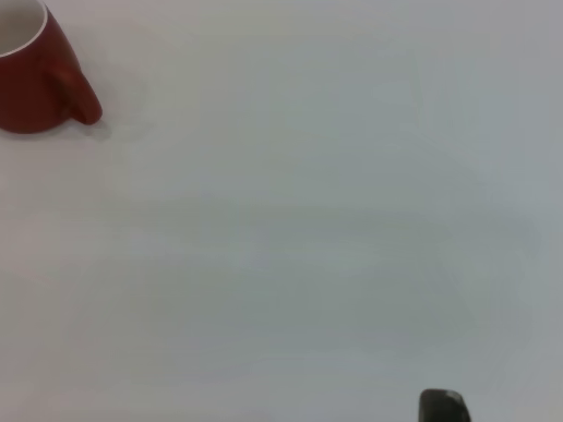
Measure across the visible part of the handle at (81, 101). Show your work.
Actual span: about 5.7 cm
Opposite edges: (60, 62), (93, 123)
Span in pixels = sqrt((93 - 60)^2 + (123 - 62)^2) = 69 px
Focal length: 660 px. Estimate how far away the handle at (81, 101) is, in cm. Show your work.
Depth = focal length * actual span / span in pixels = 660 * 5.7 / 69 = 54.5 cm
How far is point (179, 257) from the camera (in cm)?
52.0
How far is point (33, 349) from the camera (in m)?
0.48
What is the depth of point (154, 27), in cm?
64.0
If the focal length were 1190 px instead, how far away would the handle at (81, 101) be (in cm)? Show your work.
Depth = focal length * actual span / span in pixels = 1190 * 5.7 / 69 = 98.3 cm
